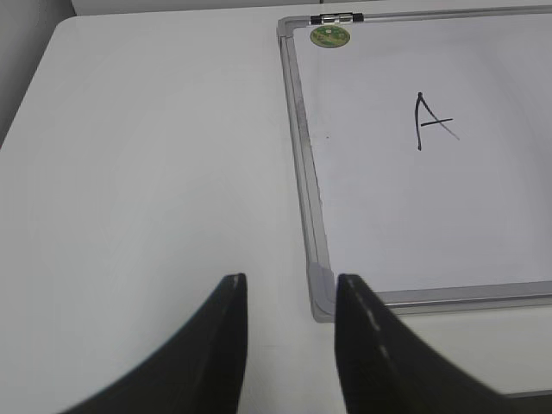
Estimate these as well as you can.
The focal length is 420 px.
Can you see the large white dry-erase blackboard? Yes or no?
Yes.

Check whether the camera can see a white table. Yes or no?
Yes.

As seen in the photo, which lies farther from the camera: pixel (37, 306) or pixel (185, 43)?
Pixel (185, 43).

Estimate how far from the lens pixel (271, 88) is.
53.8 centimeters.

